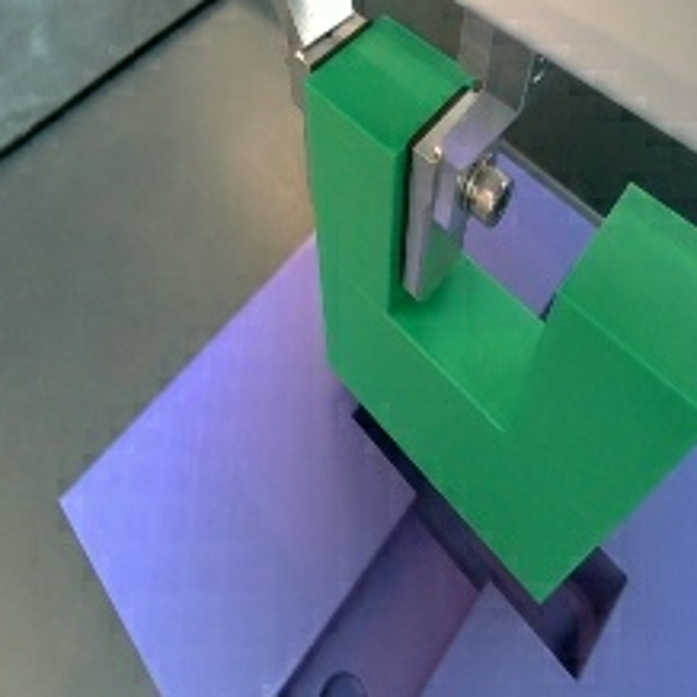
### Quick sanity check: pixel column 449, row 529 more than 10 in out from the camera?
nope

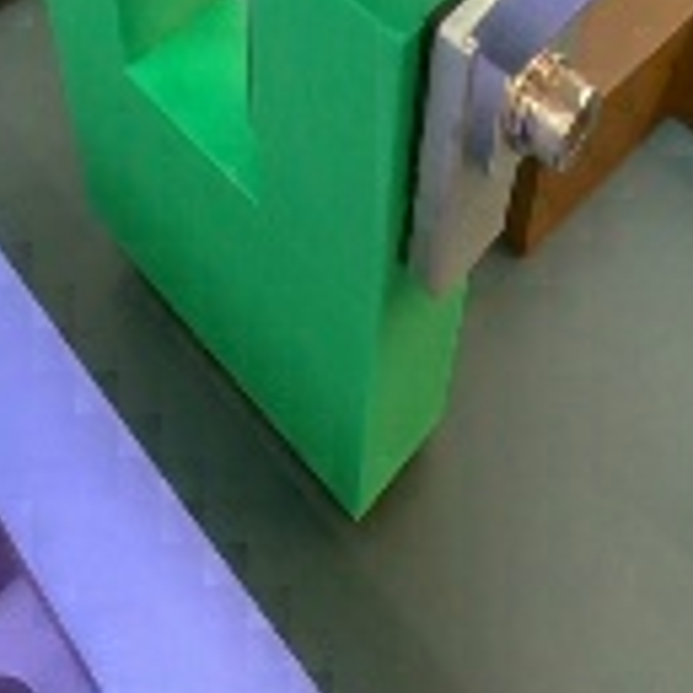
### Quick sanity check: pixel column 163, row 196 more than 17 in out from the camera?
nope

